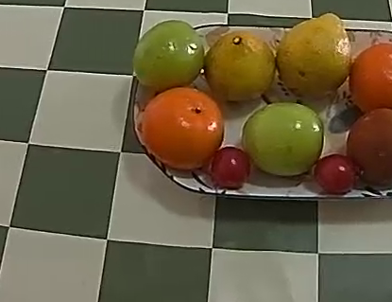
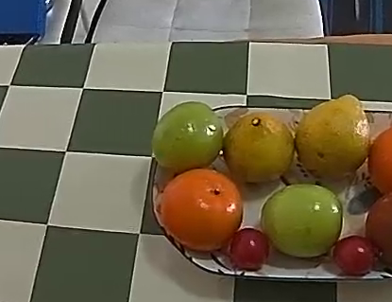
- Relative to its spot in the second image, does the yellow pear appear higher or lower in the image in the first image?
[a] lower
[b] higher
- b
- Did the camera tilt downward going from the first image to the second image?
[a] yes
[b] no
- b
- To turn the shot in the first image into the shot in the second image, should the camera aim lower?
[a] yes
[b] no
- b
